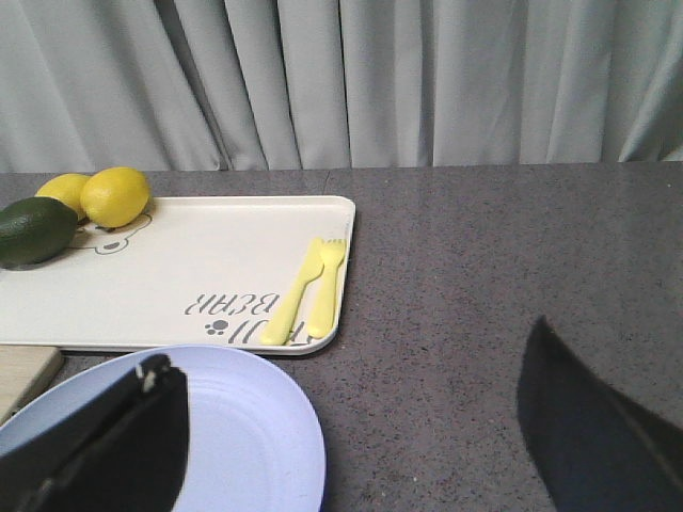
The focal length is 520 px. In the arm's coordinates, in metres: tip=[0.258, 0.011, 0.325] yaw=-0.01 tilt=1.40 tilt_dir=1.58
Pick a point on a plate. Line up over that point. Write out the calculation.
Plate: at (257, 447)
Where the gripper would land: below the image
Error right in the image: about -0.080 m
Error up in the image: about 0.148 m
Image right, in the arm's axes = (cos(yaw), sin(yaw)) = (cos(-0.01), sin(-0.01)) = (1.000, -0.010)
Image up, in the arm's axes = (-sin(yaw), cos(yaw)) = (0.010, 1.000)
Move = error right * image right + error up * image up = -0.080 * (1.000, -0.010) + 0.148 * (0.010, 1.000) = (-0.079, 0.149) m
Goal = tip + move = (0.258, 0.011) + (-0.079, 0.149) = (0.179, 0.160) m
Distance to move = sqrt((-0.079)^2 + 0.149^2) = 0.169 m
Lined up before the move (within 0.02 m)? 0.169 >= 0.02, so no
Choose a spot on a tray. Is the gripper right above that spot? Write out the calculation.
Tray: at (197, 272)
Where the gripper would land: below the image
Error right in the image: about -0.172 m
Error up in the image: about 0.362 m
Image right, in the arm's axes = (cos(yaw), sin(yaw)) = (cos(-0.01), sin(-0.01)) = (1.000, -0.010)
Image up, in the arm's axes = (-sin(yaw), cos(yaw)) = (0.010, 1.000)
Move = error right * image right + error up * image up = -0.172 * (1.000, -0.010) + 0.362 * (0.010, 1.000) = (-0.168, 0.364) m
Goal = tip + move = (0.258, 0.011) + (-0.168, 0.364) = (0.090, 0.375) m
Distance to move = sqrt((-0.168)^2 + 0.364^2) = 0.401 m
Lined up (within 0.02 m)? 0.401 >= 0.02, so no
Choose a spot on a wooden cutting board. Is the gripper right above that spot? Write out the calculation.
Wooden cutting board: at (29, 368)
Where the gripper would land: below the image
Error right in the image: about -0.268 m
Error up in the image: about 0.221 m
Image right, in the arm's axes = (cos(yaw), sin(yaw)) = (cos(-0.01), sin(-0.01)) = (1.000, -0.010)
Image up, in the arm's axes = (-sin(yaw), cos(yaw)) = (0.010, 1.000)
Move = error right * image right + error up * image up = -0.268 * (1.000, -0.010) + 0.221 * (0.010, 1.000) = (-0.266, 0.224) m
Goal = tip + move = (0.258, 0.011) + (-0.266, 0.224) = (-0.008, 0.235) m
Distance to move = sqrt((-0.266)^2 + 0.224^2) = 0.348 m
Lined up (within 0.02 m)? 0.348 >= 0.02, so no
